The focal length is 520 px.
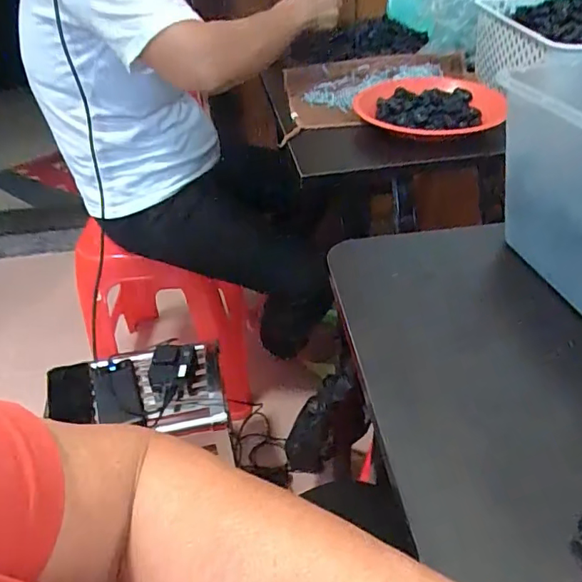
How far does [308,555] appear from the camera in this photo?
0.758ft

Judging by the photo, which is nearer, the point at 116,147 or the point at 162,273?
the point at 116,147

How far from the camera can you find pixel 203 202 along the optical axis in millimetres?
1011

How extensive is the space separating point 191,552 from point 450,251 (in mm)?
379

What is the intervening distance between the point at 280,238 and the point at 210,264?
15.2 cm

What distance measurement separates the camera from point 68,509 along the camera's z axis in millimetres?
248

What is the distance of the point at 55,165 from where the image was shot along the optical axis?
2313 mm

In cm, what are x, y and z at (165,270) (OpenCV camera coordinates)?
(-24.8, -4.0, 102.3)

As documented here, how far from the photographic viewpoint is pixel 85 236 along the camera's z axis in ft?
3.34

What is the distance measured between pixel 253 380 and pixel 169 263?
761mm

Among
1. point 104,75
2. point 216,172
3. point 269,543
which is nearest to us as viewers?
point 269,543

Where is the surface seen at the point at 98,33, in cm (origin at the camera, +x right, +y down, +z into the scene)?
(-27.1, -36.3, 72.7)

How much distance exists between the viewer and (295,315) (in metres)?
1.13

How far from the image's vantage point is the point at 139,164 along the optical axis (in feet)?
3.03

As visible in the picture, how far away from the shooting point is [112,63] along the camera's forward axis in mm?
726

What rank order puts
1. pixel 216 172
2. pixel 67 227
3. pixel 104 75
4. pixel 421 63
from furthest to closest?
pixel 67 227 > pixel 216 172 > pixel 421 63 > pixel 104 75

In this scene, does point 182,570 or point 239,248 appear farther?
point 239,248

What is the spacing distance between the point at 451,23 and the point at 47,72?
0.66 meters

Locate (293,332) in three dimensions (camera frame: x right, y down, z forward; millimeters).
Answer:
(6, 93, 1155)

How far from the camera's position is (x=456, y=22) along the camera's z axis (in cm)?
86.1

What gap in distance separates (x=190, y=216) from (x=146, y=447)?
75.4cm

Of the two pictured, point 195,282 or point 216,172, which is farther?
point 195,282

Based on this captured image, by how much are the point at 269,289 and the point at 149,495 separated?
80.9 centimetres
